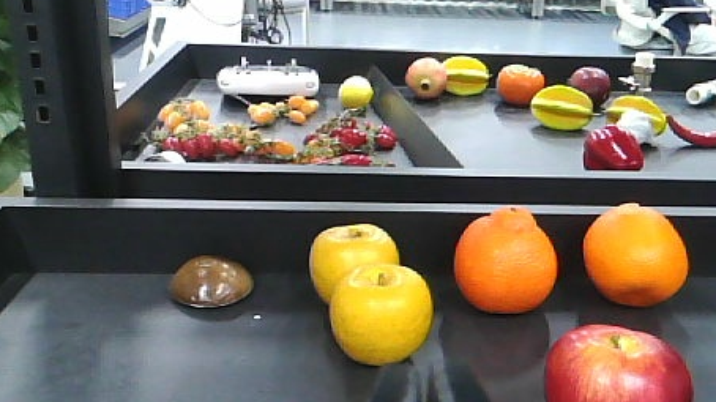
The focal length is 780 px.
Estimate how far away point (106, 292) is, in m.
0.71
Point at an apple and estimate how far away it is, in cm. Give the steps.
Location: (617, 382)
Edges: (546, 396), (691, 396)
Apparent size = 691 − 546 = 145 px
True size ≈ 9.3 cm
Depth = focal length × true size / apparent size = 780 × 9.3 / 145 = 50.0 cm
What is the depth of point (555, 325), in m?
0.71
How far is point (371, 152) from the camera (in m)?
1.14
